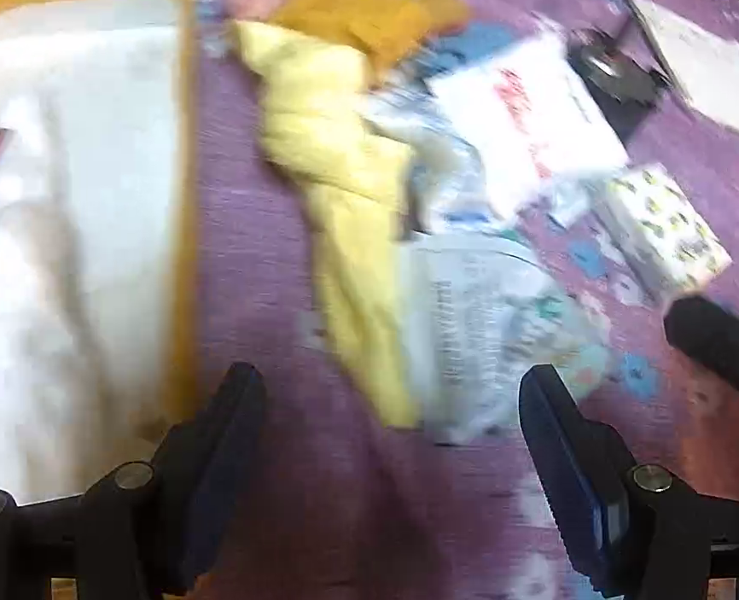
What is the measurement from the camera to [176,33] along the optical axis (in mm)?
258

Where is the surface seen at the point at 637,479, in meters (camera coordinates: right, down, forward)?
(0.043, 0.031, 0.075)

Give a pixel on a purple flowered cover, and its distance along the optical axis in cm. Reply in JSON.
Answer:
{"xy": [365, 567], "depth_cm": 15.8}

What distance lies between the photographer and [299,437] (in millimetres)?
179

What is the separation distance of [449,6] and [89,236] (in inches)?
10.01

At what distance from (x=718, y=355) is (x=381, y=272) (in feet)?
0.40

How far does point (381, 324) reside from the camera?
0.623 ft

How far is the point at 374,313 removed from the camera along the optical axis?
0.625 feet

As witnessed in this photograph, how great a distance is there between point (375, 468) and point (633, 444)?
0.372 ft

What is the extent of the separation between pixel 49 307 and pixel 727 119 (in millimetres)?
480

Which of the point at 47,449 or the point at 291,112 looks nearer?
the point at 47,449

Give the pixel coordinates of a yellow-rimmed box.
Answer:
(183, 192)

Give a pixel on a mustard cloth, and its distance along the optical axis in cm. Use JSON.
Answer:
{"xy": [365, 12], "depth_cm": 23.2}

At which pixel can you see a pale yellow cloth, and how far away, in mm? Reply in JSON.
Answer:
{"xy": [340, 192], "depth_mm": 199}

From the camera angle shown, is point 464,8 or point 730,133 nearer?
point 464,8

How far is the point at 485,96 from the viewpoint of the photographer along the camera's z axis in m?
0.24

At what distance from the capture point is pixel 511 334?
0.19 meters

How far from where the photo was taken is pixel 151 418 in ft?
0.56

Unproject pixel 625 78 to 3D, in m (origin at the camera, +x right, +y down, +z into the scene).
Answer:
(0.144, -0.120, 0.249)

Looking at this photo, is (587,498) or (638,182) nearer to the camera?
(587,498)

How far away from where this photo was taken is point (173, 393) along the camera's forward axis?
0.572 feet
